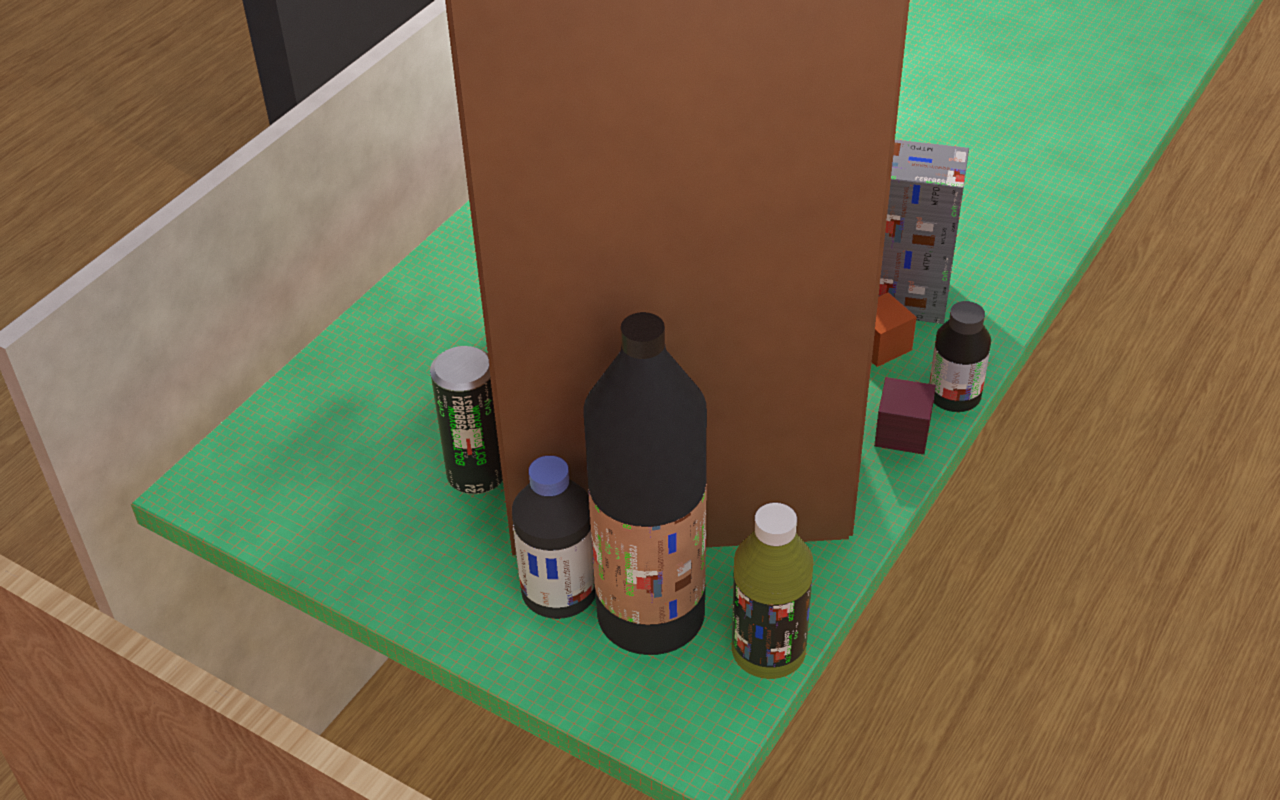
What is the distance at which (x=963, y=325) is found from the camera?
1413 mm

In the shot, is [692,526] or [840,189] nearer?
[840,189]

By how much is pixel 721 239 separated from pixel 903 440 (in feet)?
1.229

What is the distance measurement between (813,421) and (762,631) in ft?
0.552

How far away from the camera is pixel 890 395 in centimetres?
142.8

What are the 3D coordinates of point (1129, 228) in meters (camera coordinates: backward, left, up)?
(-2.697, -0.812, 0.284)

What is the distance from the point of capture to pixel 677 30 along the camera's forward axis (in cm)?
101.5

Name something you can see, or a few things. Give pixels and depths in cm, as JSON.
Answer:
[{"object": "cube", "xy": [892, 330], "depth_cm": 149.6}]

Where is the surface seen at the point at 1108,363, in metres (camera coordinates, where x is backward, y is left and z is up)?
(-2.468, -0.711, 0.055)

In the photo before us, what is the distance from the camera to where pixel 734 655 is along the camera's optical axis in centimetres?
128.2

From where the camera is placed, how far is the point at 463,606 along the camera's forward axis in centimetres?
132.8

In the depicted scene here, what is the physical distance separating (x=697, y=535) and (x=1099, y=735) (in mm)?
990

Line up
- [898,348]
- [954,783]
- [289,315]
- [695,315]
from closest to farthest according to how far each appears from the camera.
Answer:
[695,315] → [898,348] → [289,315] → [954,783]

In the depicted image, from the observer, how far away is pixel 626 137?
106.9cm

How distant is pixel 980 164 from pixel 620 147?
76.7cm

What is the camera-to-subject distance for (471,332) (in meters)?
1.566

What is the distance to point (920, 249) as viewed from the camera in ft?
4.927

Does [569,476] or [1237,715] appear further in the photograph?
[1237,715]
